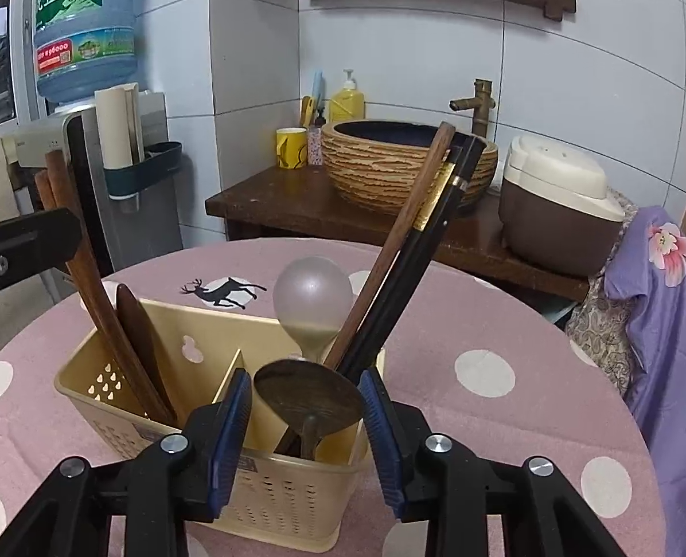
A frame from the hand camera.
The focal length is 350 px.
Query: Tell me the distance from the viewpoint to point (x=272, y=542).
Result: 19.0 cm.
Query: Which of point (x=190, y=376) and point (x=173, y=23) is the camera farther from?
Result: Point (x=173, y=23).
Query: What's the depth of point (x=136, y=214) in this frame?
Result: 72.7 cm.
Query: Estimate depth: point (x=561, y=380).
Result: 33.1 cm.
Query: Tell me which of point (x=505, y=219) and point (x=407, y=88) is more distant from the lens.
Result: Point (x=407, y=88).
